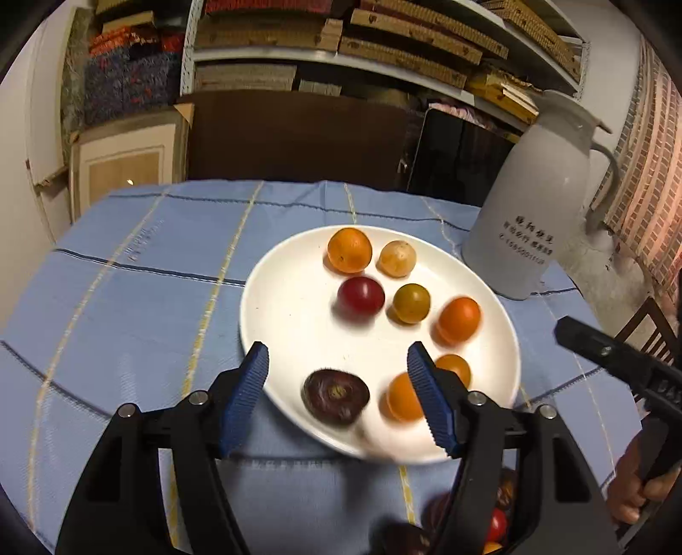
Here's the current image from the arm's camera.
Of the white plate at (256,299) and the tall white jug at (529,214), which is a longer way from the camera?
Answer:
the tall white jug
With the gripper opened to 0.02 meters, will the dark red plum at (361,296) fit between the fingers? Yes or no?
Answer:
no
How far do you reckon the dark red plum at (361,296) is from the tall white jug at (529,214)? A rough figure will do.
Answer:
0.24 meters
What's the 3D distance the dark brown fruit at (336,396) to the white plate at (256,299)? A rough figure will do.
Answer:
0.10 meters
